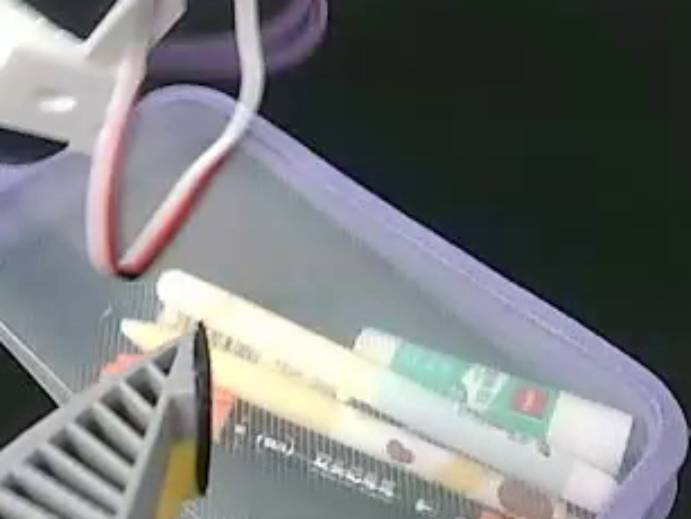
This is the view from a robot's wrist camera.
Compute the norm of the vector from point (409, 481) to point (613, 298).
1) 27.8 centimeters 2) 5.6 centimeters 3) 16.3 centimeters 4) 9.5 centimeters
4

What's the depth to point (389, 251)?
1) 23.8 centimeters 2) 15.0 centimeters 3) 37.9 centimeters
3

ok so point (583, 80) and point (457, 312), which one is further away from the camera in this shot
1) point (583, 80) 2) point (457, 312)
1

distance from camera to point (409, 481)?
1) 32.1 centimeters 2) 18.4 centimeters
1

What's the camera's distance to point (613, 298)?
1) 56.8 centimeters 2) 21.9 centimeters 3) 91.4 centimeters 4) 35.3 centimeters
4

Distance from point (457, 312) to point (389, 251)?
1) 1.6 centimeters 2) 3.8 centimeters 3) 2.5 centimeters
2

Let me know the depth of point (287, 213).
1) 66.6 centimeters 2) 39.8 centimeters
2

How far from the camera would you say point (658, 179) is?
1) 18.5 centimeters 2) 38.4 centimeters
2

